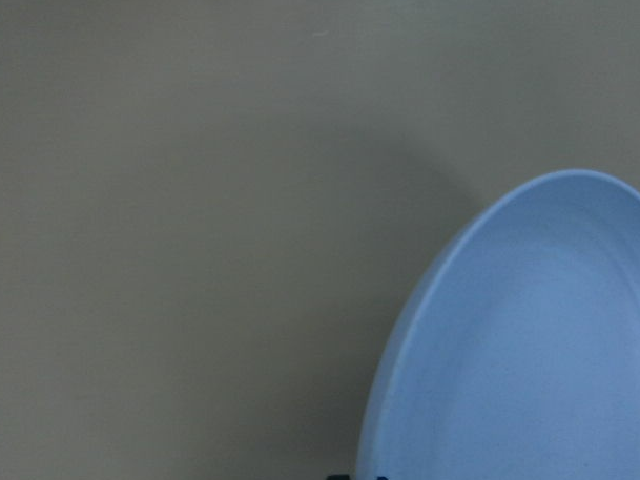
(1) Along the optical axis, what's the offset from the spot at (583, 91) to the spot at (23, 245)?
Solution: -96 mm
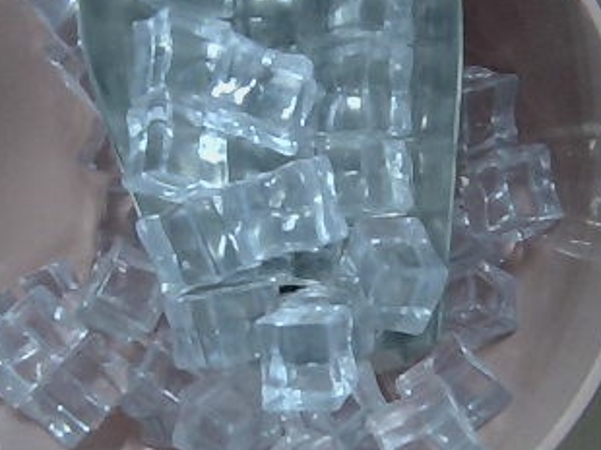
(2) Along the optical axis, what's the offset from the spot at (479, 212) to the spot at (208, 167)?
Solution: -37 mm
